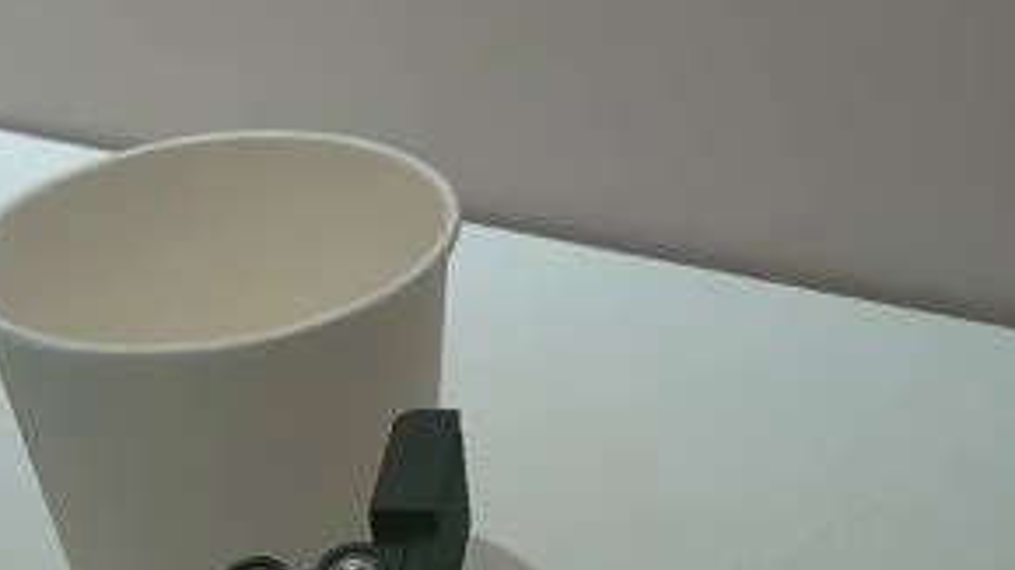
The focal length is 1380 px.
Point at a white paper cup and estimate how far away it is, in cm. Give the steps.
Location: (211, 417)
Edges: (54, 520), (439, 371)
Span in the image = √((439 − 54)² + (520 − 371)²) = 413 px
Actual span ≈ 7.2 cm
Distance = focal length × actual span / span in the image = 1380 × 7.2 / 413 = 24.1 cm
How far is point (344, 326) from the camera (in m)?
0.226
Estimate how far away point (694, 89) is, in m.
0.460
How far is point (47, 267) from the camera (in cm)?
26.5
